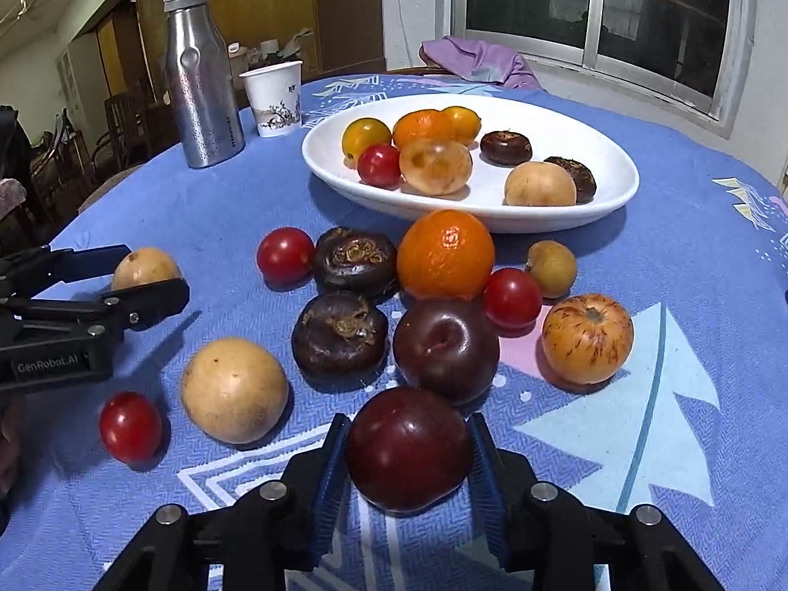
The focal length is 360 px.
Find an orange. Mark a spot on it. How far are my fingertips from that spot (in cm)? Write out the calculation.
Where the fingertips would meet: pixel (413, 431), depth ≈ 12.9 cm
Orange: pixel (445, 251), depth ≈ 14.3 cm
Forward = object depth - fingertip depth = 14.3 - 12.9 = 1.4 cm
Right of the fingertips ≈ 1.3 cm
Down from the fingertips ≈ -6.9 cm
Total distance = √(forward² + right² + down²) = √(1.4² + 1.3² + (-6.9)²) = 7.2 cm
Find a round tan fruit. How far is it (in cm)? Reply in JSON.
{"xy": [234, 386], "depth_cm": 11.4}
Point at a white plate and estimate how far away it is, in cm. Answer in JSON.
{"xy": [552, 132], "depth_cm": 28.4}
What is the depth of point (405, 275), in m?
0.154
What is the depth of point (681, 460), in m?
0.114
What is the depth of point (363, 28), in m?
0.977
